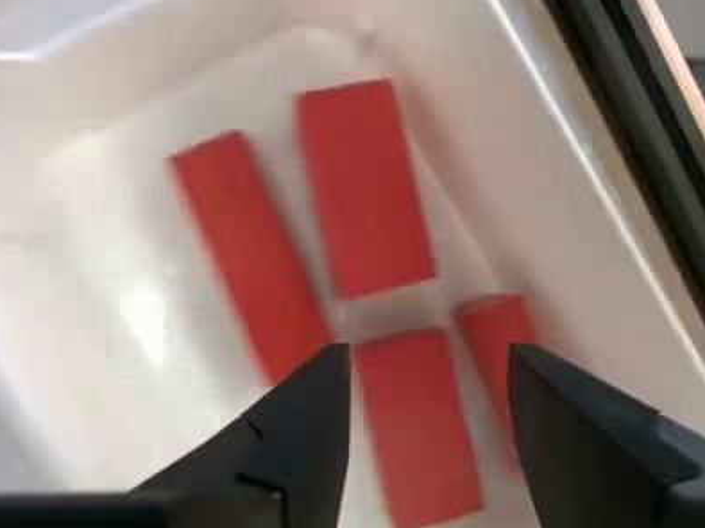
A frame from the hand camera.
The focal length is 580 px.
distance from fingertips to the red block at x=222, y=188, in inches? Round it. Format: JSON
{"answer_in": 4}
